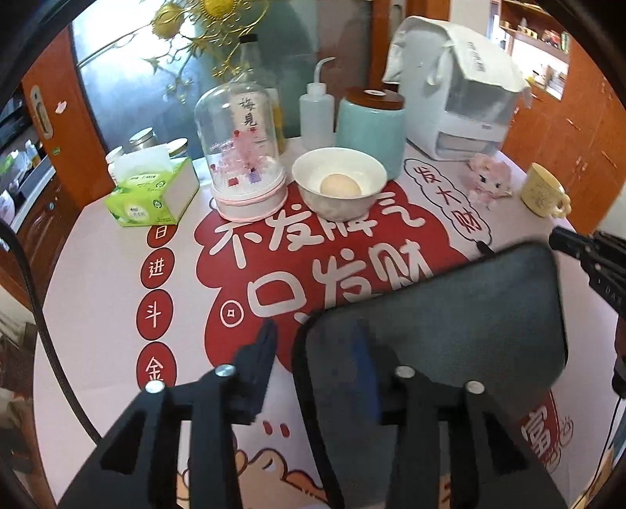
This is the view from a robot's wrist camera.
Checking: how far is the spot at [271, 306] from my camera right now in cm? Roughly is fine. 24
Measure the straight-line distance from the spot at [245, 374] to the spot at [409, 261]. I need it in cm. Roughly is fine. 24
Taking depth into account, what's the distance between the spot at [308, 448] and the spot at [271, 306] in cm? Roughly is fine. 14
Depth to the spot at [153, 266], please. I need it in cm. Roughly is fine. 27
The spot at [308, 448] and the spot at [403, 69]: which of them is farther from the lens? spot at [403, 69]
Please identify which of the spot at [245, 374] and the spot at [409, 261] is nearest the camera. spot at [245, 374]
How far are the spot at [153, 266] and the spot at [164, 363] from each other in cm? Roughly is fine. 14
